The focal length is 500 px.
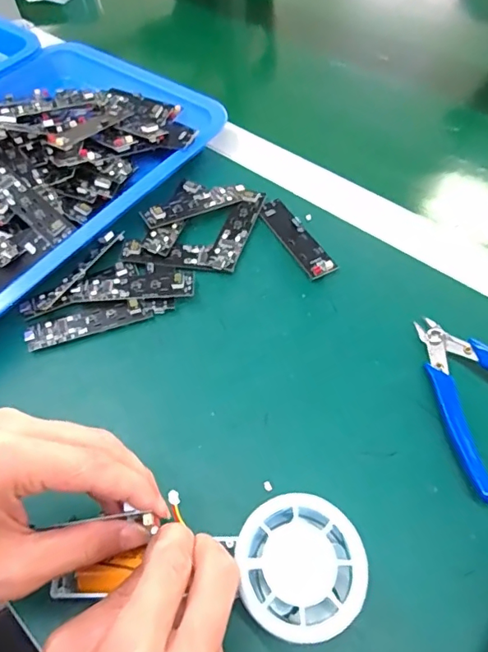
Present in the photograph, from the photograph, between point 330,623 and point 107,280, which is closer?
point 330,623

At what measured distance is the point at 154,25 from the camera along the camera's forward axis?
1.068 metres

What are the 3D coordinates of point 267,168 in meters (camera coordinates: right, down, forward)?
(0.022, -0.151, 0.466)

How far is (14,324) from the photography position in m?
0.368

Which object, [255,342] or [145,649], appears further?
[255,342]

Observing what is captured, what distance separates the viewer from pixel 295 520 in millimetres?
238

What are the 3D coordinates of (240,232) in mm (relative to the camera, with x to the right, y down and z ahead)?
(-3, -78, 403)

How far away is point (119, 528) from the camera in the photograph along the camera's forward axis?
24.3cm

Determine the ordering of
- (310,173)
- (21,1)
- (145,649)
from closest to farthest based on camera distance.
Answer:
(145,649) → (310,173) → (21,1)

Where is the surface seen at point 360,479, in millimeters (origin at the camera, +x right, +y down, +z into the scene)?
(69, 91, 306)

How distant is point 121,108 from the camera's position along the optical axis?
46.3 centimetres

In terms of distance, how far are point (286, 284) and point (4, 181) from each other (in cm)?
23.5

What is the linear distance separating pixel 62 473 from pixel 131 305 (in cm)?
17.2

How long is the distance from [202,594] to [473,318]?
262 mm

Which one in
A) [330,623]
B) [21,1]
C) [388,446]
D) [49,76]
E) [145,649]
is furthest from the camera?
[21,1]

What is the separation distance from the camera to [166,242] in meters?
0.394

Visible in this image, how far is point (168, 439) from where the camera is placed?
0.318m

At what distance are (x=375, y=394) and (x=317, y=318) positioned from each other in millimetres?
70

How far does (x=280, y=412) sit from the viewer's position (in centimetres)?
32.9

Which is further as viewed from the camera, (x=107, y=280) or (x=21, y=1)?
(x=21, y=1)

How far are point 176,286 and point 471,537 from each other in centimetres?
24.1

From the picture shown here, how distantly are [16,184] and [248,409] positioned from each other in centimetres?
25.0

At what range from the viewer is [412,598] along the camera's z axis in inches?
10.79
